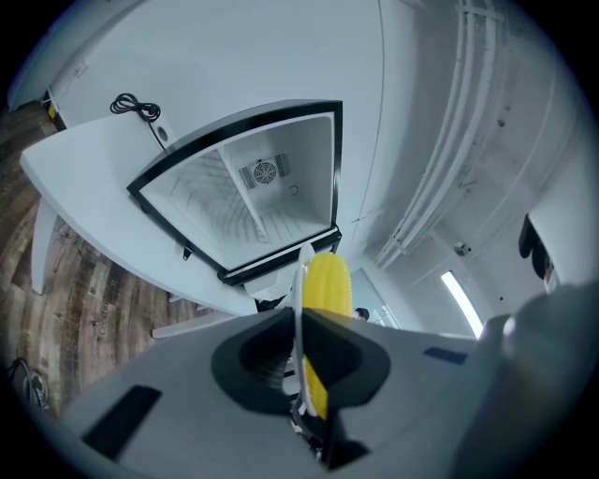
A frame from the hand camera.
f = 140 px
Which of point (x=291, y=116) and point (x=416, y=341) is at the front, depth-wise?
point (x=416, y=341)
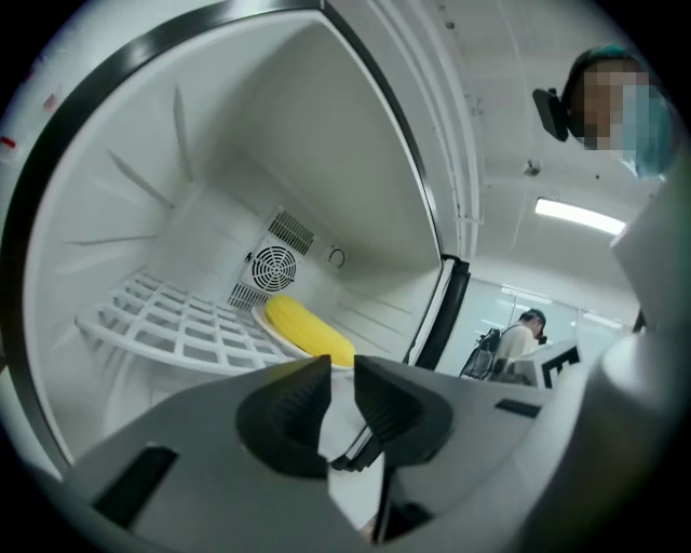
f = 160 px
Which of point (x=285, y=149) and point (x=404, y=172) is at the front, depth-wise?
point (x=404, y=172)
